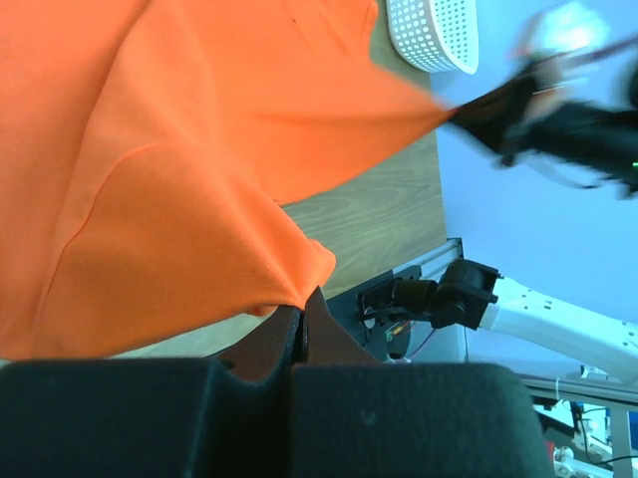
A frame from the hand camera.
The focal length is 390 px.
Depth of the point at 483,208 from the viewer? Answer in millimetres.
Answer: 791 mm
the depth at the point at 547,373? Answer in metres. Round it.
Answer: 0.78 m
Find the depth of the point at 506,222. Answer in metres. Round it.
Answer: 0.77 m
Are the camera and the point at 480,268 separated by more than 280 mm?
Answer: yes
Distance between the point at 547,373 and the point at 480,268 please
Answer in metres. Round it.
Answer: 0.41 m
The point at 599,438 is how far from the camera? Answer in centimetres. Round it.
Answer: 107 cm
